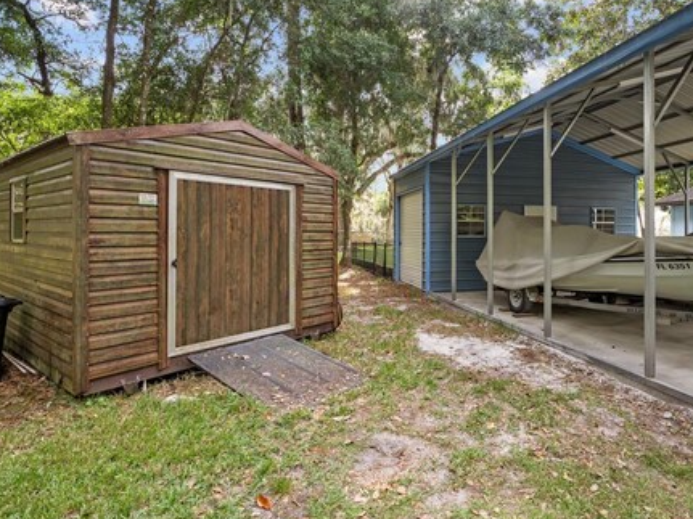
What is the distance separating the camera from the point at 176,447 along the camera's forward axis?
3.24 meters

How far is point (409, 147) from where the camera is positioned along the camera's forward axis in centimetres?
1693

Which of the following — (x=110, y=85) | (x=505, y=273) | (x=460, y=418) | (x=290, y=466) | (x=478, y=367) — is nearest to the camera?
(x=290, y=466)

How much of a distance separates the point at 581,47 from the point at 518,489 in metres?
17.1

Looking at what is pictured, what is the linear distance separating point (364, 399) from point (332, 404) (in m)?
0.30

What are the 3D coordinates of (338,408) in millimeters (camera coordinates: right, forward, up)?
(-36, 3827, -1270)

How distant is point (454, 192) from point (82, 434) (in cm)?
670

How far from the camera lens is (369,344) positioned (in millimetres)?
5847

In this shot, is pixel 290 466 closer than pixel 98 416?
Yes

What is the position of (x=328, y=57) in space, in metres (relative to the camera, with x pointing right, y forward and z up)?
(-0.45, 12.66, 6.00)

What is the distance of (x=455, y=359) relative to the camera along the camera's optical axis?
201 inches

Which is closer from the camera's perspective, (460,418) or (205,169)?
(460,418)

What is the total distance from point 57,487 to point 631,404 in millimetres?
4240

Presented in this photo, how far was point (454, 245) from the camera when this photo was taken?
8.49 metres

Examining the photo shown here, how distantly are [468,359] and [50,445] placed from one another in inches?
153

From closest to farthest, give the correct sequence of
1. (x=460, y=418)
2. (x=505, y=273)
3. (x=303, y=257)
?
(x=460, y=418), (x=303, y=257), (x=505, y=273)

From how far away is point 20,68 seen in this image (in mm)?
11661

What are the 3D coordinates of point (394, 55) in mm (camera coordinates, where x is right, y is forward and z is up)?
(1579, 13237, 6457)

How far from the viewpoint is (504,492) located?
2.54 metres

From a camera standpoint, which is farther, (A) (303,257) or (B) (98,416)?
(A) (303,257)

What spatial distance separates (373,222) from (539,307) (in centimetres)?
3787

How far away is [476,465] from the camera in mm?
2842

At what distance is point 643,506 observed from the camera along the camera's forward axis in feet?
7.49
